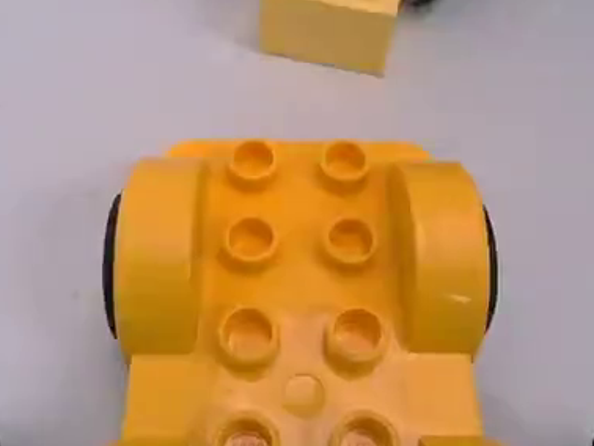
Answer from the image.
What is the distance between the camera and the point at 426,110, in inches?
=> 5.8
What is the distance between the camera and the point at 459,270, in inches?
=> 3.5
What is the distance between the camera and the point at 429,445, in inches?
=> 3.2
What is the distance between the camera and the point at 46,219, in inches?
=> 5.0
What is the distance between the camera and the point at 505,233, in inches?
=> 5.1
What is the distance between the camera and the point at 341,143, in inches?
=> 4.4
